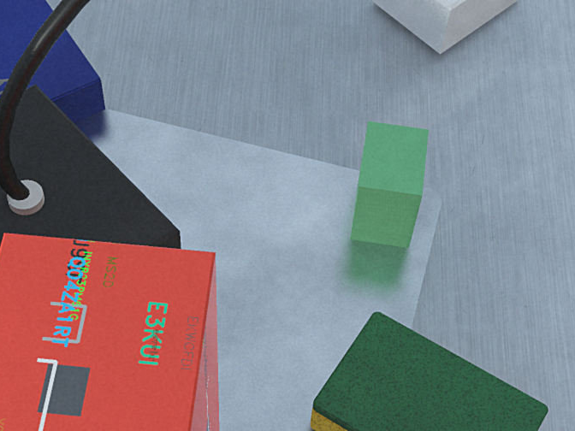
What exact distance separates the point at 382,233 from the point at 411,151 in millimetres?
48

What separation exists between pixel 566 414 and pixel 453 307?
7.8cm

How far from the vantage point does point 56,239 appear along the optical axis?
34.3cm

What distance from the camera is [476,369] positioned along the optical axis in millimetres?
518

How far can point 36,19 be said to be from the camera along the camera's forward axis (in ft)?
2.087

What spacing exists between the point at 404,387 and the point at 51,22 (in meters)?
0.233

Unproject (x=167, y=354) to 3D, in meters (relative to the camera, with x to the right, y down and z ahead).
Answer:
(-0.036, 0.042, 0.322)

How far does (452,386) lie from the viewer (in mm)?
512

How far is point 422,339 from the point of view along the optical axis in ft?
1.725

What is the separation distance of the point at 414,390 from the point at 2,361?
0.244 m

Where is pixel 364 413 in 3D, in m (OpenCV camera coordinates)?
(0.036, 0.092, 0.503)

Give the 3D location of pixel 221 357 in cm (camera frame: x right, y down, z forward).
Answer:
(-3.4, 7.2, 54.6)

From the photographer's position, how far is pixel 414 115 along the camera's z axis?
643 millimetres

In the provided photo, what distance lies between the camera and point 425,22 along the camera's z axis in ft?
2.168

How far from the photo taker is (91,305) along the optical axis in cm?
33.0

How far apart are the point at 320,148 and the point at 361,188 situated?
8.1 cm

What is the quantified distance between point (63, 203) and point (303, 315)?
0.450ft

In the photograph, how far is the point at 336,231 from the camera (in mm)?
593
